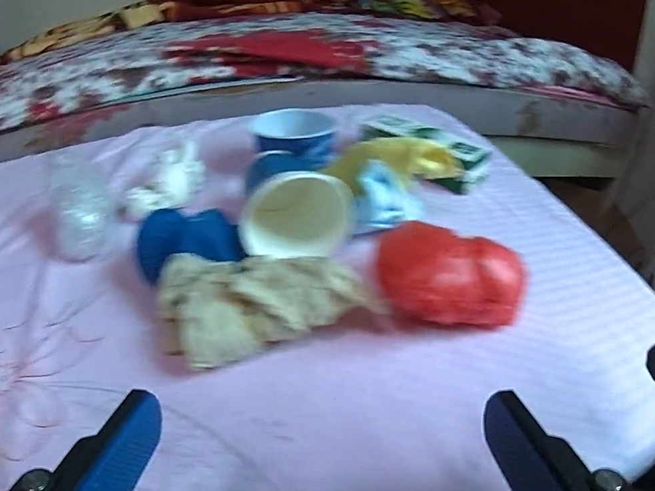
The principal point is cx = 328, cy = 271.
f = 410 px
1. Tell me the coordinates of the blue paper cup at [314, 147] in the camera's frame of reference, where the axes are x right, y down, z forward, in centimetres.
(-0.4, -11.7, 35.1)
